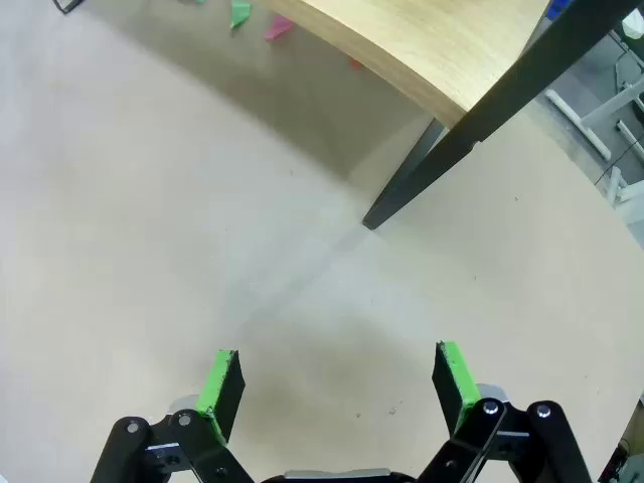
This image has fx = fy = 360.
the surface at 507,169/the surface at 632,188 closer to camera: surface at 507,169
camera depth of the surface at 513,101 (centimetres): 9
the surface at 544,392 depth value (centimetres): 27
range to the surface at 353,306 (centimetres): 26
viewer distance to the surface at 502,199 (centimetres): 29
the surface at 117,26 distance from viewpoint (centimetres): 27
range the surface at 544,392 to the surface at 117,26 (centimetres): 54
